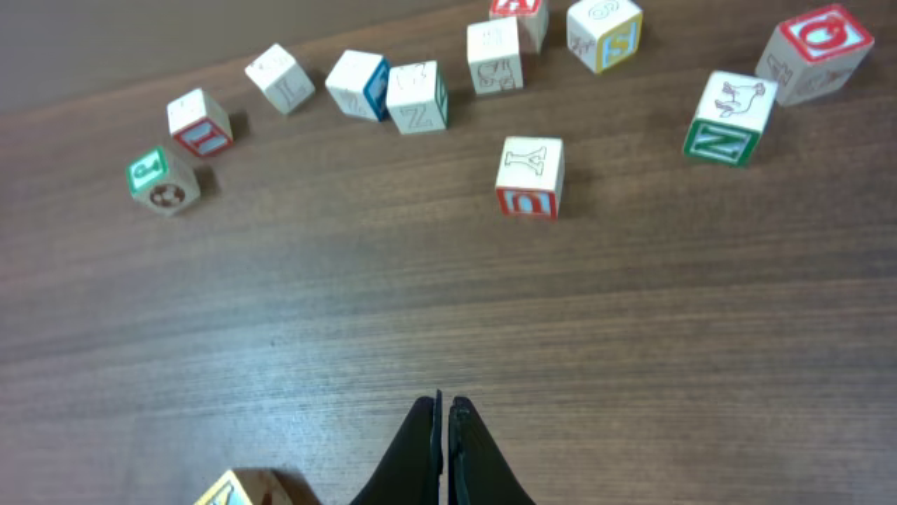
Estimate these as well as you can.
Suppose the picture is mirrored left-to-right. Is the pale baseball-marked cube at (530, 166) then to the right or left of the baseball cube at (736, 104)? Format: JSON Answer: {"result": "right"}
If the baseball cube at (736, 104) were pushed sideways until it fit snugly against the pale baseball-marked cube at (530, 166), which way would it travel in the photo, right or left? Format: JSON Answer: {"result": "left"}
